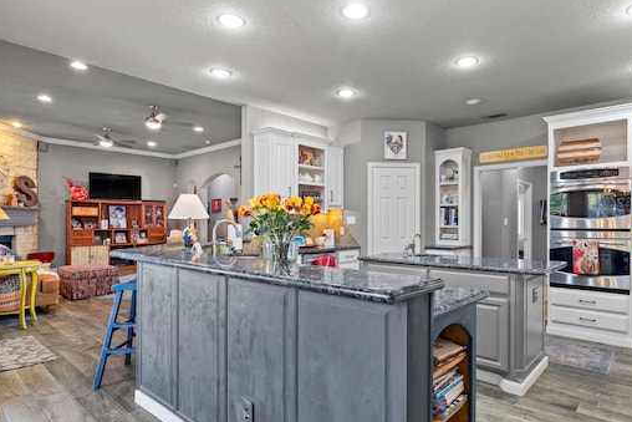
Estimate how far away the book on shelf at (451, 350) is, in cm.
179.4
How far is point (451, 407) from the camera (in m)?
1.74
